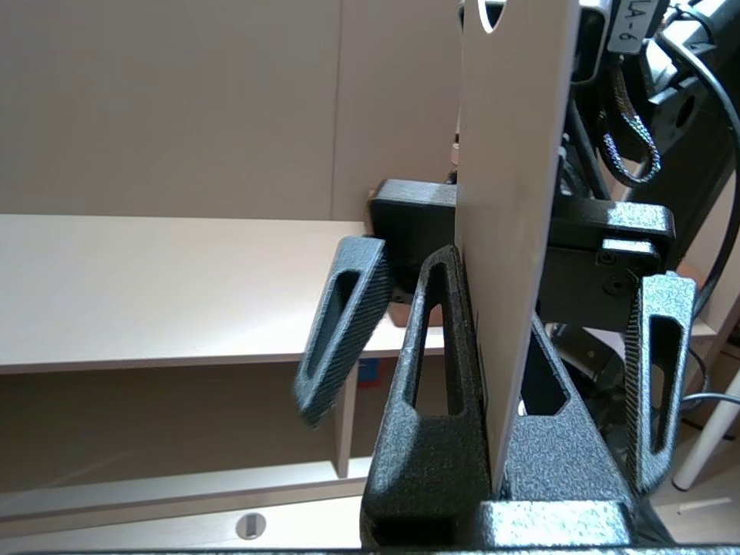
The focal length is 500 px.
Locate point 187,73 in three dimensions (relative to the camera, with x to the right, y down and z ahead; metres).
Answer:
(-0.354, -0.397, 1.017)

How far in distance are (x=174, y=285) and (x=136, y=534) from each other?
487 millimetres

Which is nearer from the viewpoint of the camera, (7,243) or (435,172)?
(7,243)

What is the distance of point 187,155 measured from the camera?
1.106m

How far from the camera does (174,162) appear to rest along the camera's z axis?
1108mm

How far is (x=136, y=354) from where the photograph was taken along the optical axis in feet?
2.690

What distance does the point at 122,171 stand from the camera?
1.090 metres

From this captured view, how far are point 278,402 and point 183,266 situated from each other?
41.5cm

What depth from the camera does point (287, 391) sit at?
4.197ft

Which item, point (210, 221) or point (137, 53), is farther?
point (210, 221)

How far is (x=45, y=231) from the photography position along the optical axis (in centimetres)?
106.5

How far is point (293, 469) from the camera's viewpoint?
109.1 centimetres

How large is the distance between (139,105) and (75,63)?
11.8 centimetres

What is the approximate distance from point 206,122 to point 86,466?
0.727 metres

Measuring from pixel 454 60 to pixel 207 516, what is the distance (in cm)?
110.4

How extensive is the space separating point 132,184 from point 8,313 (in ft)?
1.192

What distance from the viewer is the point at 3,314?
0.863 m

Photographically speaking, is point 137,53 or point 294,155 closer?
point 137,53

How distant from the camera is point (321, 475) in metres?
1.085

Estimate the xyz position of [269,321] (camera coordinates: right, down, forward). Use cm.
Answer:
(-18.3, 8.0, 93.4)

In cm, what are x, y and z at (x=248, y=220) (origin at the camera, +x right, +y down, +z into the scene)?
(-28.6, -13.5, 122.2)
